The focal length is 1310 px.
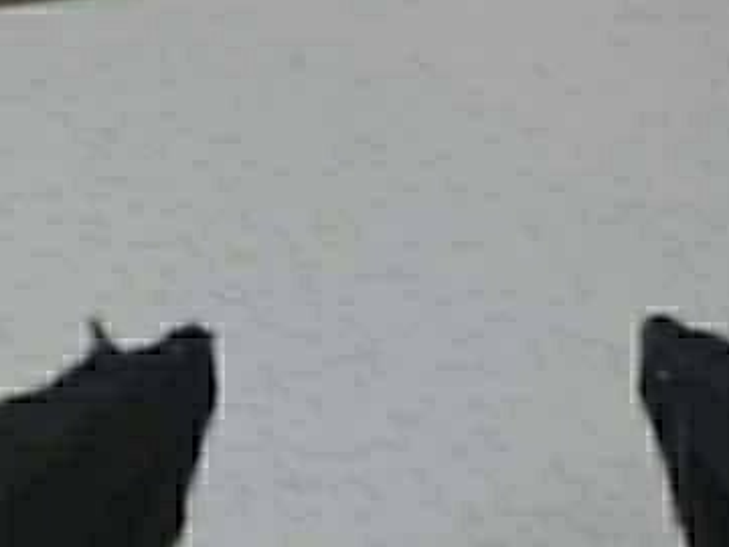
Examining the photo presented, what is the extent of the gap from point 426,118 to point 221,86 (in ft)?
0.302

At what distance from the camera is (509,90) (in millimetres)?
579

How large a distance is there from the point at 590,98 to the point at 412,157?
86mm

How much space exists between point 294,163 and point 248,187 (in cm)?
2.3

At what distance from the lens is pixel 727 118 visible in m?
0.563

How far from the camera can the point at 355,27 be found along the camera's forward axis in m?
0.604

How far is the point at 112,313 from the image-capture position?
0.518 meters

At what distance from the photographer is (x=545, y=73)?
0.584 m

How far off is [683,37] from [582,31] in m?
0.047

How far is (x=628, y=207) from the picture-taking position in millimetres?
537

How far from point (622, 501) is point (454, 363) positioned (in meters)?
0.083

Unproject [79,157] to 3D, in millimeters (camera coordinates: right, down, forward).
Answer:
(-120, -49, 563)

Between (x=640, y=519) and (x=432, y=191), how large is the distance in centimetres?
16.6

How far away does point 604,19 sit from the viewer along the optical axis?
23.75 inches

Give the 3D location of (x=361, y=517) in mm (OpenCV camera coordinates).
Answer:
(-1, 86, 463)

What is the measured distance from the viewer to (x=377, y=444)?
479 mm

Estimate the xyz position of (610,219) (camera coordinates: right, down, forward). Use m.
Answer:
(0.101, -0.022, 0.534)

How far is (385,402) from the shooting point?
0.489m
